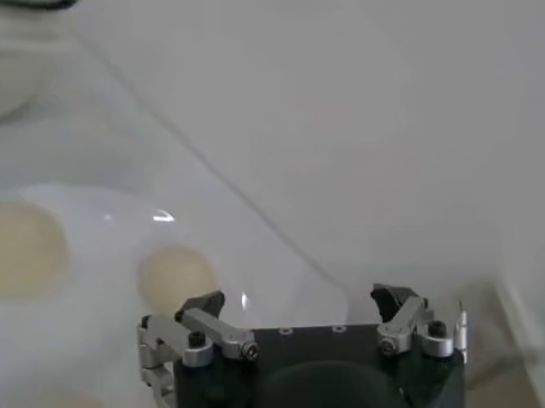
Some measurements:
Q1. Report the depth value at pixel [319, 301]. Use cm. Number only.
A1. 57.8

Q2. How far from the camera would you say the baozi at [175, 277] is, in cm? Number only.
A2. 41.7

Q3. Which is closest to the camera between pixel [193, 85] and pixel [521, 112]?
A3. pixel [521, 112]

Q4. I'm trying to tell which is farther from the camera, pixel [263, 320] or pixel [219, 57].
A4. pixel [219, 57]

